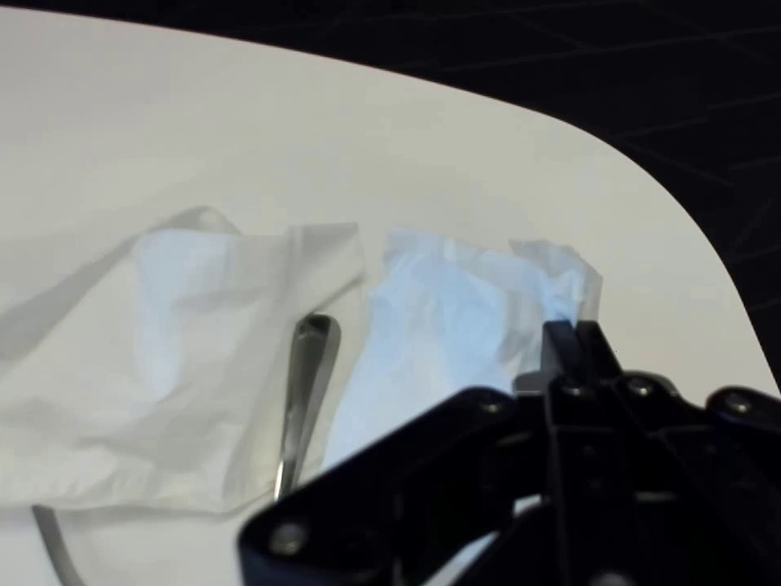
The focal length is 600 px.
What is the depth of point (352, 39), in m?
1.131
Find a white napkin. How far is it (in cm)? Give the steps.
Pixel: (111, 381)
Edge pixels: (144, 506), (150, 231)
Size in the image = sqrt((150 - 144)^2 + (506 - 231)^2) = 275 px
Actual size: about 9.7 cm
Depth = focal length * actual size / size in the image = 600 * 9.7 / 275 = 21.2 cm
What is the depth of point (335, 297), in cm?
25.5
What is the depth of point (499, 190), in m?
0.290
